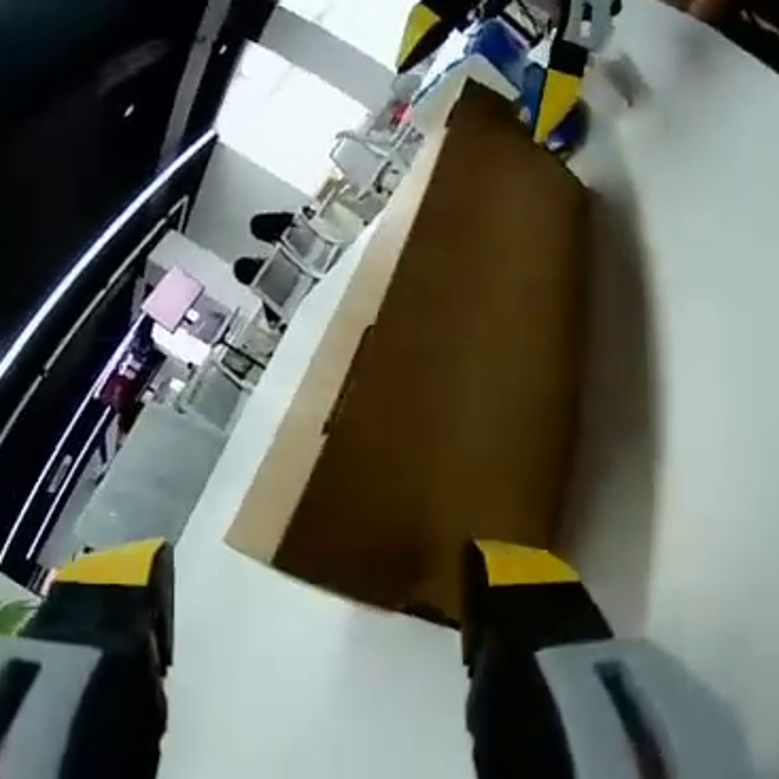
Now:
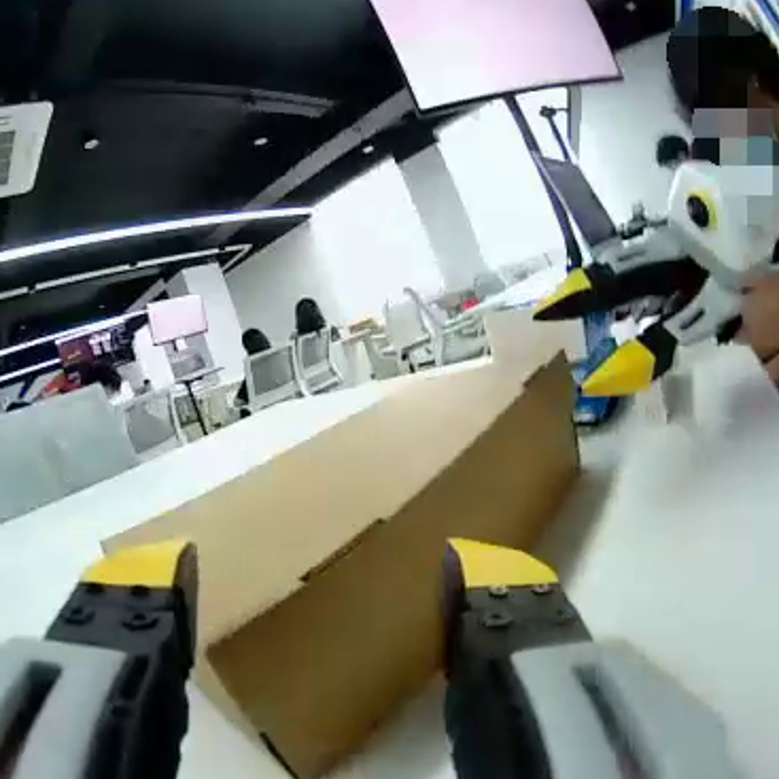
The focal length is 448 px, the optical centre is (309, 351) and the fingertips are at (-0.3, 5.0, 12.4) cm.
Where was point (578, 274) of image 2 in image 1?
[421, 9]
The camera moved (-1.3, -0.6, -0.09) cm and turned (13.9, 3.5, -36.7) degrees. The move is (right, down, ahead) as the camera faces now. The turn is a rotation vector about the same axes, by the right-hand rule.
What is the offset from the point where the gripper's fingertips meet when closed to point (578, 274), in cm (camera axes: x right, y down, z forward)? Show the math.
Same point in image 1: (421, 9)
Lens distortion: too large to triangulate
Depth ~ 27.4 cm
Right of the camera ~ 19.1 cm
Down from the camera ~ -5.5 cm
From the fingertips = (right, down, depth) - fingertips = (19.1, -5.5, 27.4) - (-0.3, 5.0, 12.4) = (19.4, -10.5, 15.0) cm
Would the fingertips close on that exact spot? no
